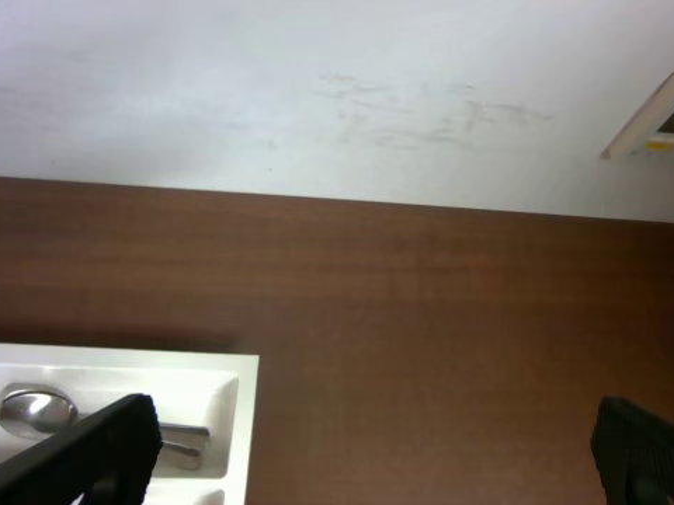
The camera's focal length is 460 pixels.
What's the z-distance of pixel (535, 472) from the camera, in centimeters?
48.6 centimeters
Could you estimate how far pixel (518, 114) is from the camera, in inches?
19.5 inches
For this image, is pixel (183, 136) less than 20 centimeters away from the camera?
no
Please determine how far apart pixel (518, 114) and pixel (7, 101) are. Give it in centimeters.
55.0 centimeters
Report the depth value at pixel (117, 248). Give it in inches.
22.6 inches
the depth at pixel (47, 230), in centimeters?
57.7 centimeters
